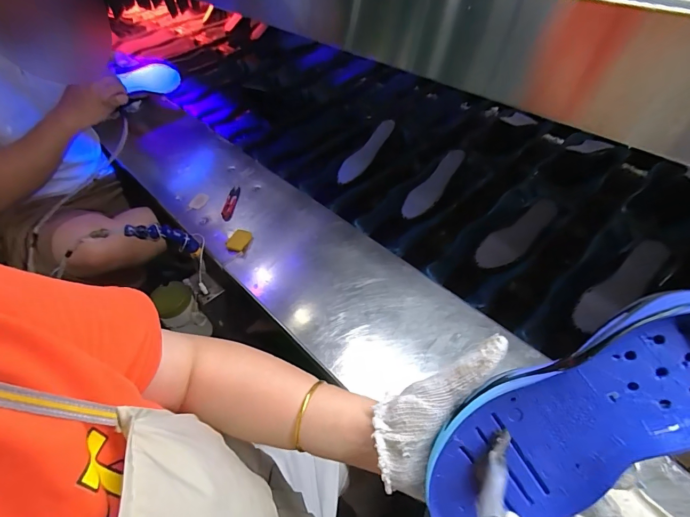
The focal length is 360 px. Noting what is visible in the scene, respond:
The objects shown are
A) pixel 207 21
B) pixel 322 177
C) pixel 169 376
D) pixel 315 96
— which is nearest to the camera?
pixel 169 376

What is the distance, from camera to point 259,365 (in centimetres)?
33.2

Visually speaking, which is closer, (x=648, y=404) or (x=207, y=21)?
(x=648, y=404)

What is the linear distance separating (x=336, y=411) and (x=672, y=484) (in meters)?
0.423

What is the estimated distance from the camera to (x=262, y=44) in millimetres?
1428

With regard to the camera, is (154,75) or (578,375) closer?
(578,375)

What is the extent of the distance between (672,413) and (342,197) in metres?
0.720

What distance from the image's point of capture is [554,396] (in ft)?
0.799

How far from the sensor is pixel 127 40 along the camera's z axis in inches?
65.91

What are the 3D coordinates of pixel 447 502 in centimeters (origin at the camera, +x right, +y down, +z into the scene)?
(7.3, 17.5, 26.1)

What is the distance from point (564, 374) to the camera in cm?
24.0

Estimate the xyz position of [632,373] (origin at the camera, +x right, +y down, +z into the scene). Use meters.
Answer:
(0.181, 0.073, 0.230)

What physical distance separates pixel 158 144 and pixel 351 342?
786mm

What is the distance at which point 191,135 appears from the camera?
1.001 metres

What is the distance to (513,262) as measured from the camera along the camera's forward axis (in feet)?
2.242

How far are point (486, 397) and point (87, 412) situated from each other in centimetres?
23.9

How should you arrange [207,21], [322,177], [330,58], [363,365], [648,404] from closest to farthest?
[648,404], [363,365], [322,177], [330,58], [207,21]

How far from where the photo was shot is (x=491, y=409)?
25.6cm

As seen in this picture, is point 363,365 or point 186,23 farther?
point 186,23

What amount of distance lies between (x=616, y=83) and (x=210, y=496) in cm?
76.3

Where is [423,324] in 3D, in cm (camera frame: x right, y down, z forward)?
(12.3, 10.3, 57.1)

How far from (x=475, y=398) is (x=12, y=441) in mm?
254

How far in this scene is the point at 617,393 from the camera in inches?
9.12
